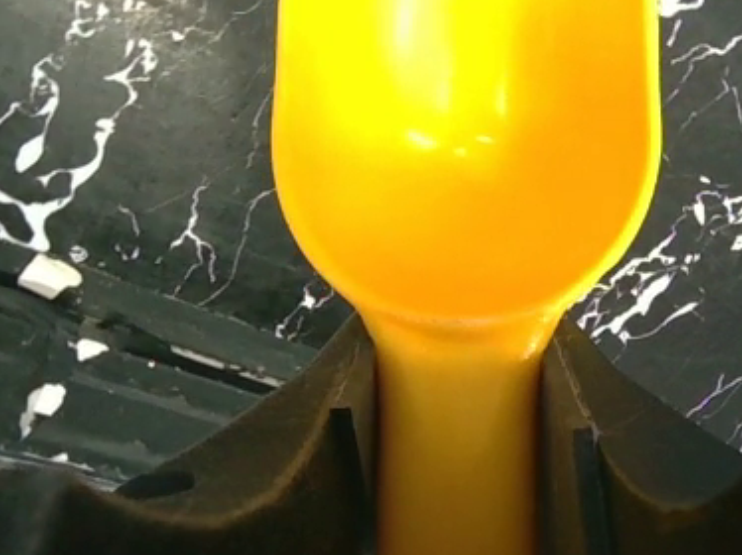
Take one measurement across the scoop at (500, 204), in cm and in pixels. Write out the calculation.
True size ≈ 5.3 cm
Endpoints: (282, 204), (645, 204)
Size in the image = 645 - 282 = 363 px
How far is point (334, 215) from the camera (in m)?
0.131
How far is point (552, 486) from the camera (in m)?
0.113
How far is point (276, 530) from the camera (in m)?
0.063
